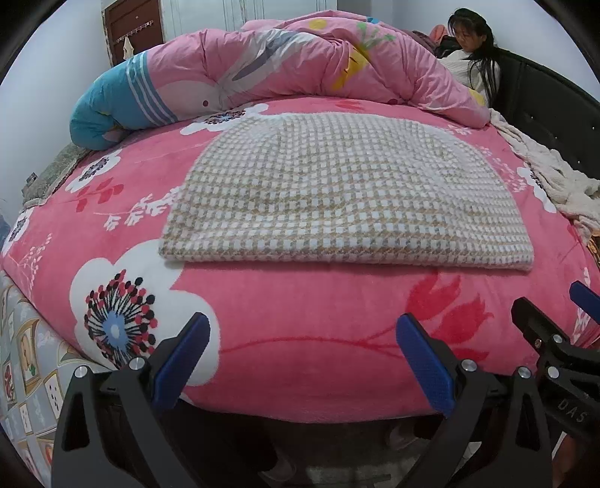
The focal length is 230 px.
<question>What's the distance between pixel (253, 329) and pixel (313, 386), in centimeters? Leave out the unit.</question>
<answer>7</answer>
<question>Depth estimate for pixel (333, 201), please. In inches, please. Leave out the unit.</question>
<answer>9</answer>
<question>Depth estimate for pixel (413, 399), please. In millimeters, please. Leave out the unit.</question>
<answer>160</answer>
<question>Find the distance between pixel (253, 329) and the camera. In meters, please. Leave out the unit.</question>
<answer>0.19</answer>
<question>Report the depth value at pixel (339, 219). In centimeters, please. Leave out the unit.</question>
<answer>23</answer>
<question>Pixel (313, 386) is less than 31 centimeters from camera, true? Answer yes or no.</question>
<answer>Yes</answer>
